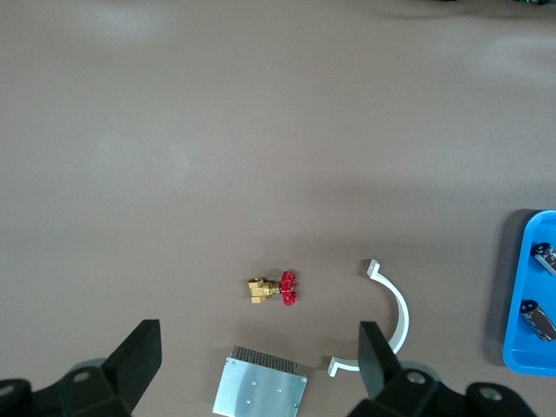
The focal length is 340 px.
camera to point (416, 45) distance pls
Tell me briefly.
Roughly 50.2 cm from the viewpoint.
How much distance separates the camera from point (84, 115)? Answer in a sentence.
That's 51.4 cm.
Tell me the distance from the viewpoint to point (511, 73). Answer in a sentence.
Point (511, 73) sits about 50.7 cm away.
Along the viewing direction, how far away is point (392, 149)? Tell me briefly.
About 51.9 cm.
Need depth of point (294, 373) from the camera. Tell me briefly.
Somewhere near 52.3 cm.
